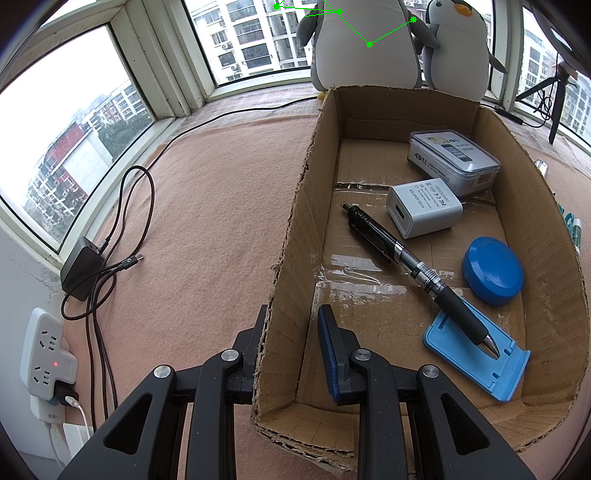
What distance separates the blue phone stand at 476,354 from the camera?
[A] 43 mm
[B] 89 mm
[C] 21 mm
B
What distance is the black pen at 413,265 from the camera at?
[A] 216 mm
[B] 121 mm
B
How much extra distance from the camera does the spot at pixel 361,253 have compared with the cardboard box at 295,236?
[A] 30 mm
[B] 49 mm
B
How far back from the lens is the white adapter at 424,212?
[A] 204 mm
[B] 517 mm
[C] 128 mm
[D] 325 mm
C
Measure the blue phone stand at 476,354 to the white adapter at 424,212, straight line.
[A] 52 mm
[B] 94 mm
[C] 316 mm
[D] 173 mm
B
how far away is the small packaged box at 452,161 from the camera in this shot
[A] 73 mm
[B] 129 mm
B
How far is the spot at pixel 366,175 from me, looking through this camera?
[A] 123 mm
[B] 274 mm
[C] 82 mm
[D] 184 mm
D
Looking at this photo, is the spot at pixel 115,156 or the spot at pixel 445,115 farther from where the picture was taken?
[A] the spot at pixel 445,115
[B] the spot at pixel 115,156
B
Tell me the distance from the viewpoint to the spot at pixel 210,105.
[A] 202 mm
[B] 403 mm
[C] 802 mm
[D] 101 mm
B
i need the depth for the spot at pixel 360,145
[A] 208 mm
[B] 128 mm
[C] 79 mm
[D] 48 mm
A
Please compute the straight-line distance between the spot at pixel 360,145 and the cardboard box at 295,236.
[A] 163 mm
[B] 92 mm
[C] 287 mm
A
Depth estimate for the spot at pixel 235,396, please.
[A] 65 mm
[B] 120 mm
A
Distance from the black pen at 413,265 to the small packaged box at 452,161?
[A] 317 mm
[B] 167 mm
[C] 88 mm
C
